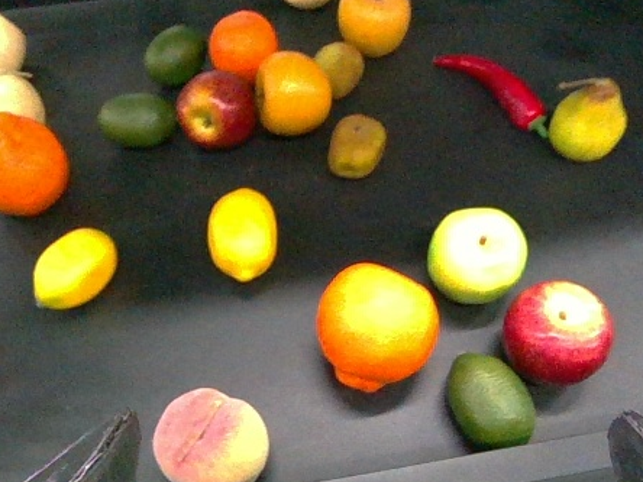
<question>To carry something from the lemon over to the large orange-yellow fruit at (x=375, y=323), which direction in the camera image does the arm travel, right or left?</question>
<answer>right</answer>
<question>A tool is carried from the lemon straight over to the large orange-yellow fruit at (x=375, y=323). Does it head right or left in the picture?</question>
<answer>right</answer>
